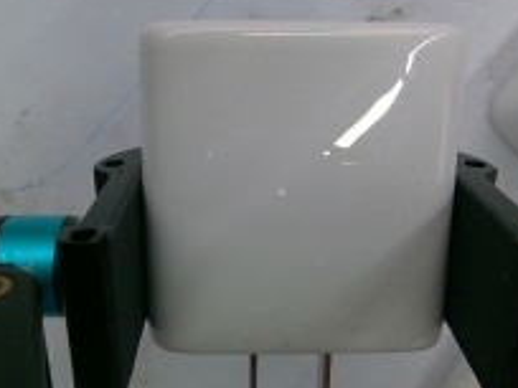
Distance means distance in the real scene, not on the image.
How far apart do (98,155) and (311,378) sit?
0.092m

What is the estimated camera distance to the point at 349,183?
8.6cm

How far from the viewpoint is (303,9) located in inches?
6.23

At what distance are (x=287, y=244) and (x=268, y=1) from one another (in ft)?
0.309

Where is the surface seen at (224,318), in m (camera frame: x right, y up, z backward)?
(-0.006, -0.020, -0.091)

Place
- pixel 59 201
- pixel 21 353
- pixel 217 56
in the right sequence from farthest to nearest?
pixel 59 201, pixel 217 56, pixel 21 353

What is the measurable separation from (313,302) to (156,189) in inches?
1.24

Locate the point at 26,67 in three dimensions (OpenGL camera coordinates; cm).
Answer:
(-6.6, 3.6, -15.3)

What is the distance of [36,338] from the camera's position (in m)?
0.062

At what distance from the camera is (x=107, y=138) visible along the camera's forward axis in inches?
6.18

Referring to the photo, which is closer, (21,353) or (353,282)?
(21,353)

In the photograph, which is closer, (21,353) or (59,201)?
(21,353)

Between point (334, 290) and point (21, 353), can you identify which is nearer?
point (21, 353)

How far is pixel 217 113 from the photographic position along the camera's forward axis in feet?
0.274

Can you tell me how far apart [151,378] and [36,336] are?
0.109 metres

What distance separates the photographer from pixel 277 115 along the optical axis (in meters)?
0.084

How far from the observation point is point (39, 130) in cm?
15.5

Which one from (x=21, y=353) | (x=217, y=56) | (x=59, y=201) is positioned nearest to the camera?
(x=21, y=353)

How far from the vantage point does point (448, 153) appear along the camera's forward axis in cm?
8.7

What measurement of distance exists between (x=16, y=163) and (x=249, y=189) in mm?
98

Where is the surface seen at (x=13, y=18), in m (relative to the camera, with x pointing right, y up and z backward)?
(-0.070, 0.050, -0.152)

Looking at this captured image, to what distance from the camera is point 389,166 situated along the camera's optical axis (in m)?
0.086
